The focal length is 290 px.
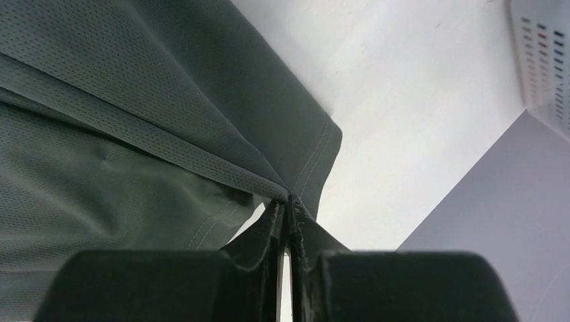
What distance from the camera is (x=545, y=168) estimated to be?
0.365m

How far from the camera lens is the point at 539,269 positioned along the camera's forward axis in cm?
33.8

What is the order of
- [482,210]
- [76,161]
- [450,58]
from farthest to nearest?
1. [482,210]
2. [450,58]
3. [76,161]

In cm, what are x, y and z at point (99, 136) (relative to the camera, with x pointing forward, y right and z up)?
(14.1, -9.2, 1.4)

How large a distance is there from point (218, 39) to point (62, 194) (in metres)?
0.111

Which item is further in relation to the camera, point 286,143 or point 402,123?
point 402,123

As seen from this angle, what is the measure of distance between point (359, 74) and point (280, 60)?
6.4 centimetres

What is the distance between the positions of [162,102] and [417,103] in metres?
0.209

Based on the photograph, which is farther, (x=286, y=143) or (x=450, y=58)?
(x=450, y=58)

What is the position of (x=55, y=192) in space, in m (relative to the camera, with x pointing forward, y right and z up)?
(0.143, -0.115, -0.014)

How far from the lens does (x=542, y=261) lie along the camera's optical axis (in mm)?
339

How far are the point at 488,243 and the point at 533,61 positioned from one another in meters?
0.234

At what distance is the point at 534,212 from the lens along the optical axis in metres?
0.359

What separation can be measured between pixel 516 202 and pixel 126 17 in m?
0.457

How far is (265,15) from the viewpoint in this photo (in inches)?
5.95

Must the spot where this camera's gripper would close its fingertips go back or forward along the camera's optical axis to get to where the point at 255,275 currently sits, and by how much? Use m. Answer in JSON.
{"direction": "back", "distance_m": 0.104}

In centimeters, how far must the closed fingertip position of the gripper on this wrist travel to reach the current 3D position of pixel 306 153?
5.4

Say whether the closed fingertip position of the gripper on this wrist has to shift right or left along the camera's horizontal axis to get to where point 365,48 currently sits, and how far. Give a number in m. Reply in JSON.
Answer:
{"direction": "right", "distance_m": 0.053}

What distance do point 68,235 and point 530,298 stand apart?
45.6 cm

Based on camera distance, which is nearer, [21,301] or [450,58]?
[21,301]

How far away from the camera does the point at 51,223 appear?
0.151 m

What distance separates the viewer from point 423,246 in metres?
0.421

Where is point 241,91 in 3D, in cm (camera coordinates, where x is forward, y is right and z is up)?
(16.5, -2.6, 4.1)

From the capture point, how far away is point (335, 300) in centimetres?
3.0

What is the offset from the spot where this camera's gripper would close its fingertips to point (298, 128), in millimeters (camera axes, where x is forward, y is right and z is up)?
(43, 8, 42)

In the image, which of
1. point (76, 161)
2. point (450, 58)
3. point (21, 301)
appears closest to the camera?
point (76, 161)

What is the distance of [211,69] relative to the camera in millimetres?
152
